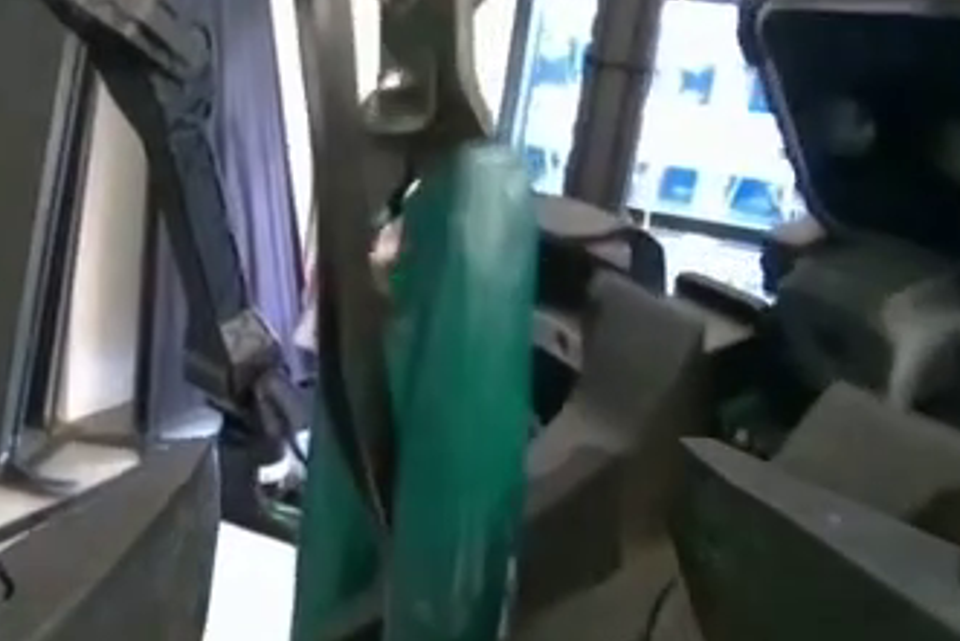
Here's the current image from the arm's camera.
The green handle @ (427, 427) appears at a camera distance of 5 inches.
